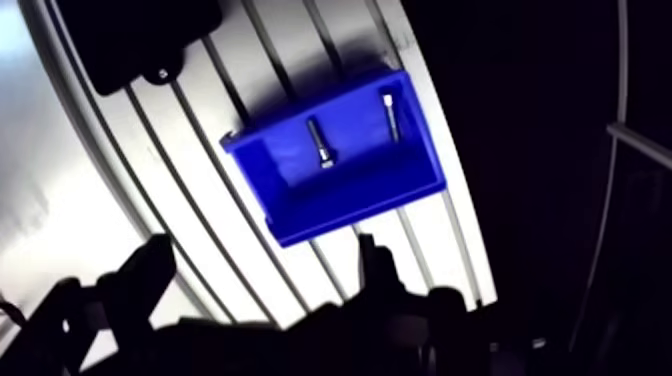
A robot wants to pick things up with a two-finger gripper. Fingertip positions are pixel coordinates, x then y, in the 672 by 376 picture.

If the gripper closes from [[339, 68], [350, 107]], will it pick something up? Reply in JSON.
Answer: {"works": true}

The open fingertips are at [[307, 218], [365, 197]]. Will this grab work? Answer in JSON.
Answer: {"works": false, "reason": "too_narrow"}

